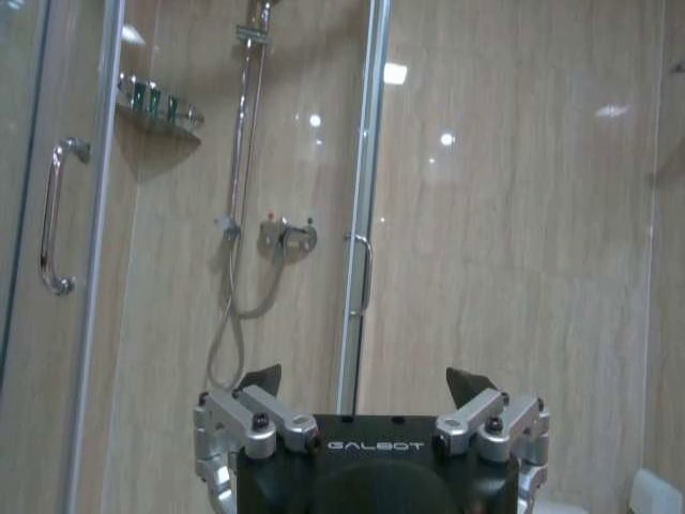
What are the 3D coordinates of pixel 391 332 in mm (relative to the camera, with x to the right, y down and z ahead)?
(151, 199, 1218)

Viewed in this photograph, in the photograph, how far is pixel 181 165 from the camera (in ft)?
4.02

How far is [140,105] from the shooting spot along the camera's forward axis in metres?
1.10

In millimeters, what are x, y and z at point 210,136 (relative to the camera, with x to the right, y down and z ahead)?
(-490, -320, 1236)

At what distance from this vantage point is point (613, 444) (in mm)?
1200

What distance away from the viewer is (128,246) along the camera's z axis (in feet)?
3.90

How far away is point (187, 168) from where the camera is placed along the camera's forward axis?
1226 mm

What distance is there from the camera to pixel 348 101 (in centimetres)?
126.8

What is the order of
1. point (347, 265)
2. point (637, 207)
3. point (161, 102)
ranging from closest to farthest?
point (347, 265) < point (161, 102) < point (637, 207)

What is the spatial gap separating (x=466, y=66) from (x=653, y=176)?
744 millimetres

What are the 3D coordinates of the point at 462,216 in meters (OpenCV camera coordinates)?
(0.414, -0.108, 1.254)

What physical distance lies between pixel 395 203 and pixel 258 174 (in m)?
0.49

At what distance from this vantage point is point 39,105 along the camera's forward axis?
460 millimetres

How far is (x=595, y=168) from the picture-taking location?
4.153ft

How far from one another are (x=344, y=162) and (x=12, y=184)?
0.92 meters

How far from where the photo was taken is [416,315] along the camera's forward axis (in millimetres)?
1225

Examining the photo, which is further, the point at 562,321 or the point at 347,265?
the point at 562,321

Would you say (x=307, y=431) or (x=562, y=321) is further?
(x=562, y=321)

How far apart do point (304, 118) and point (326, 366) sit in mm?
667

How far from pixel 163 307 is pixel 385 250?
78.5 centimetres

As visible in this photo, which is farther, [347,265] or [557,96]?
[557,96]

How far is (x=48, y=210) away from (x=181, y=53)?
97.0 centimetres

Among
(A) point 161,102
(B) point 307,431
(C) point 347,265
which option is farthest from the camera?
(A) point 161,102
